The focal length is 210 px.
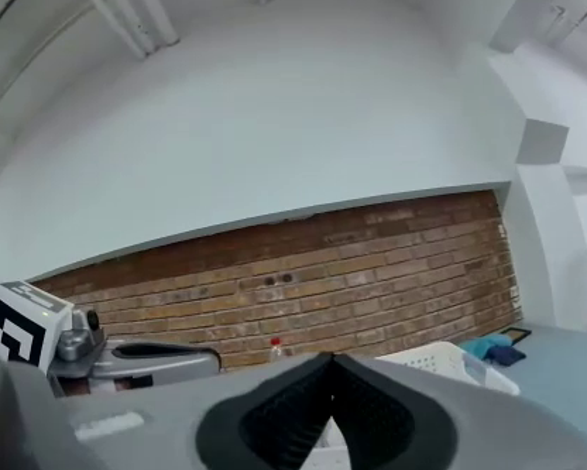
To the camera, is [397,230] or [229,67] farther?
[229,67]

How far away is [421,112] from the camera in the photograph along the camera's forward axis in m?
0.774

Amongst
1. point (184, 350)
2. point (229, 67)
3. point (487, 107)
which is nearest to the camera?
point (184, 350)

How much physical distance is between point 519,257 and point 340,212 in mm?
891

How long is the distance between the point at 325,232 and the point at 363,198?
0.212 metres

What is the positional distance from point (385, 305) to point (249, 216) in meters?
0.623

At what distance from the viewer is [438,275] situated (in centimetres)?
75.5

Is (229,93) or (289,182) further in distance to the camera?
(229,93)

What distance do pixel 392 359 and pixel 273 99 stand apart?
1.026 metres

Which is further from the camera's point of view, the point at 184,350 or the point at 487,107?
the point at 487,107

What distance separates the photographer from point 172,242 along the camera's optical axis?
864mm

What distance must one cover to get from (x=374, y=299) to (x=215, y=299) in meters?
0.654

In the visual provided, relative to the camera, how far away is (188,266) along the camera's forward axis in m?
0.911

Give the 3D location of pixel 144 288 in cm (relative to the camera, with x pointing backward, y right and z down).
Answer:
(-92.1, -71.4, 24.1)

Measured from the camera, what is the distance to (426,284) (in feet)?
2.479

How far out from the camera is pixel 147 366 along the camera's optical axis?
0.134m

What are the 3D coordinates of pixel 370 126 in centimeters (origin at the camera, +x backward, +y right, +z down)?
(-78.1, 29.8, -44.6)

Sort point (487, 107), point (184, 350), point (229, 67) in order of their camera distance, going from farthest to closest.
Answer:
point (229, 67) → point (487, 107) → point (184, 350)

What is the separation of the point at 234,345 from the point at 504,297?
123.6cm

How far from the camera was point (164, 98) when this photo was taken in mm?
954

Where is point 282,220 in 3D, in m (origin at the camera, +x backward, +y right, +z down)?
(-0.894, -0.045, -0.059)

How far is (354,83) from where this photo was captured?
0.836 metres

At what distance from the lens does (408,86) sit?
810 millimetres
